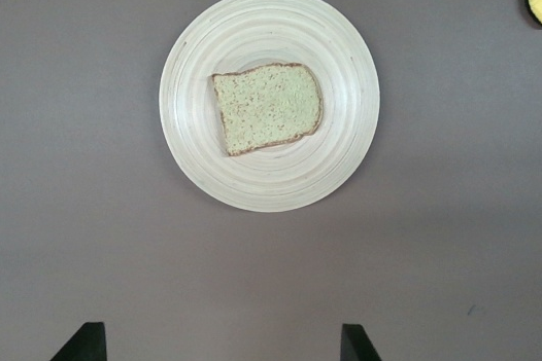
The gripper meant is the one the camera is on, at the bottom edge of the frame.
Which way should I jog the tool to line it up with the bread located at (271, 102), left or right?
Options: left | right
right
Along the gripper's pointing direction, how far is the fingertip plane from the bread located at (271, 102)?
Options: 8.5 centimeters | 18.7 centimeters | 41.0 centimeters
41.0 centimeters
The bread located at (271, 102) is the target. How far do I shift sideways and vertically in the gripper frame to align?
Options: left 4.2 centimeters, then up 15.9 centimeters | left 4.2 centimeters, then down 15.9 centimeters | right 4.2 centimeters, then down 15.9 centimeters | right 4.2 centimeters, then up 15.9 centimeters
right 4.2 centimeters, then up 15.9 centimeters
